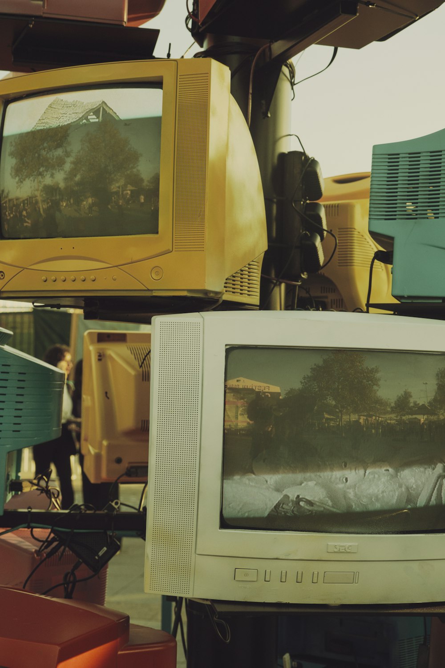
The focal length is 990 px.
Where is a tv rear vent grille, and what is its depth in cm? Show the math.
Position in the image: (176, 458)
Edges: (170, 592), (180, 323)
Span in the image = sqrt((180 - 170)^2 + (592 - 323)^2) = 269 px
Real span: about 36.8 cm
Depth = focal length * real span / span in the image = 990 * 36.8 / 269 = 135.4 cm
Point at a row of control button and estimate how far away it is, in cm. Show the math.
Position in the image: (299, 576)
Edges: (235, 574), (358, 578)
Span in the image = sqrt((358 - 235)^2 + (578 - 574)^2) = 123 px
Real span: about 16.8 cm
Depth = focal length * real span / span in the image = 990 * 16.8 / 123 = 135.2 cm
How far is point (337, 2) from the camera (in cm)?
157.6
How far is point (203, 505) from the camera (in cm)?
135.3
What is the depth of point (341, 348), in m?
1.367
